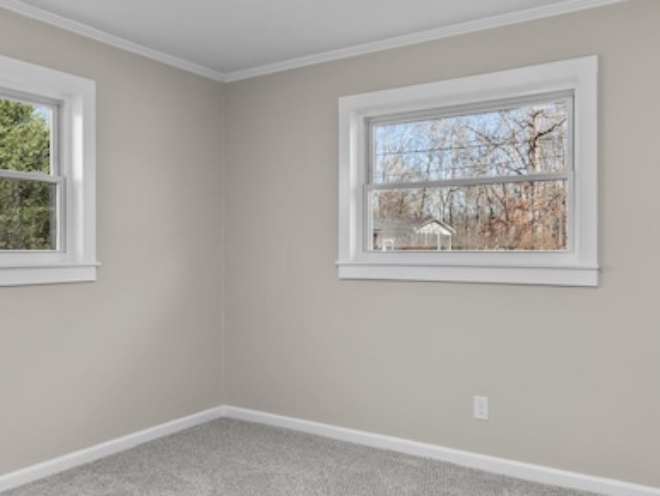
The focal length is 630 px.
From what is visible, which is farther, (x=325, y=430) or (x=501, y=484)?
(x=325, y=430)

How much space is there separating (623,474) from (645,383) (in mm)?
454

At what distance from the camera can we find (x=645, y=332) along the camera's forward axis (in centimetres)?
297

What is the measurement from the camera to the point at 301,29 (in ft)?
11.5

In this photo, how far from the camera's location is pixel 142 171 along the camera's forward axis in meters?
3.83

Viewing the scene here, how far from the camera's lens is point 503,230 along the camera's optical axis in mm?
3497

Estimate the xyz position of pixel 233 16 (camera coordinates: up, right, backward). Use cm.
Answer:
(120, -50, -330)

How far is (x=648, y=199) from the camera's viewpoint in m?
2.96

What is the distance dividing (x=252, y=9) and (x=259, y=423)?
259cm

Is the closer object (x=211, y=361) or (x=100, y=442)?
(x=100, y=442)

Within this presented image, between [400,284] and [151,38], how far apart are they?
202 cm

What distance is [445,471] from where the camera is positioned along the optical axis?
3.37 meters

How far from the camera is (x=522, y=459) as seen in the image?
10.8ft

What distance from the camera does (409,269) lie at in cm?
366

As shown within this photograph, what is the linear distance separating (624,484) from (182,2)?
3150 mm

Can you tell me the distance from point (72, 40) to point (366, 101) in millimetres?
1672

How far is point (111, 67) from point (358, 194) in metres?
1.62

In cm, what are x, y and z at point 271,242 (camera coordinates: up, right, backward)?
(4, -39, -421)

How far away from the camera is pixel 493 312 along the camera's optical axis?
3390 mm

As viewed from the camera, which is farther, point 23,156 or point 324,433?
point 324,433

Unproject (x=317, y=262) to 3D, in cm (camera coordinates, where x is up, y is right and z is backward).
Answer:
(-9, -8, -402)
